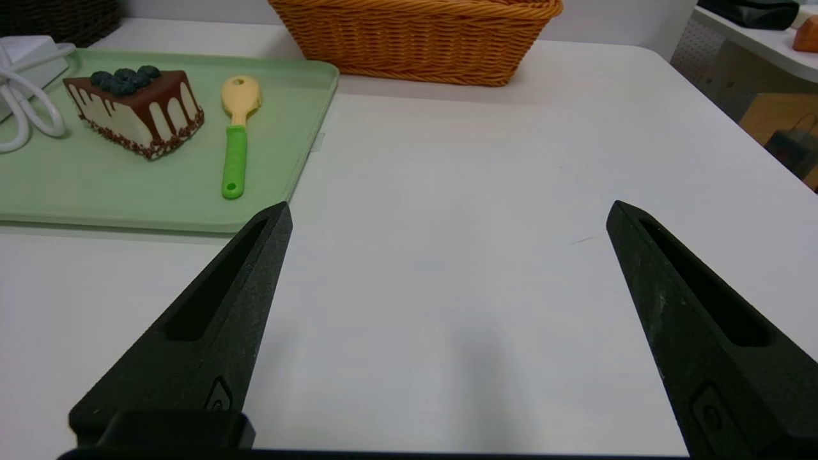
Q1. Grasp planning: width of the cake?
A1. 8.7 centimetres.

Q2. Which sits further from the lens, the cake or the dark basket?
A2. The dark basket.

